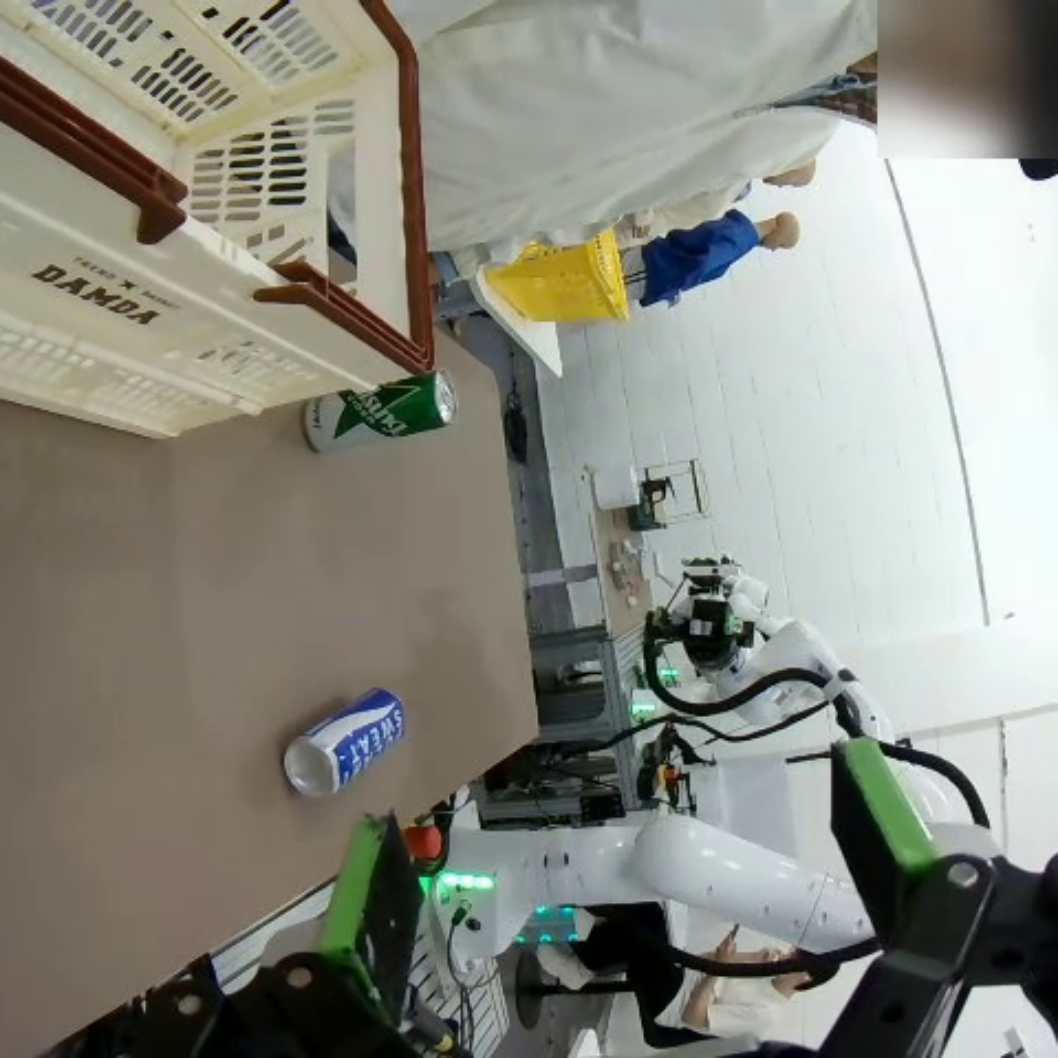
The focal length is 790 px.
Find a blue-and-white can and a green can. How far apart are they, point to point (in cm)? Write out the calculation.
Blue-and-white can: pixel (347, 743), depth ~ 61.1 cm
Green can: pixel (382, 411), depth ~ 66.6 cm
Offset in the image plane ~ 27.9 cm
Depth offset = 66.6 - 61.1 = 5.5 cm
Total distance = sqrt(offset in the image plane**2 + depth offset**2) = sqrt(27.9**2 + 5.5**2) = 28.4 cm
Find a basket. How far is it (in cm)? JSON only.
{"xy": [117, 289], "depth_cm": 27.5}
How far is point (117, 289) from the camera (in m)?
0.28
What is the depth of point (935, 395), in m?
4.38
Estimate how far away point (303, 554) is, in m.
0.64
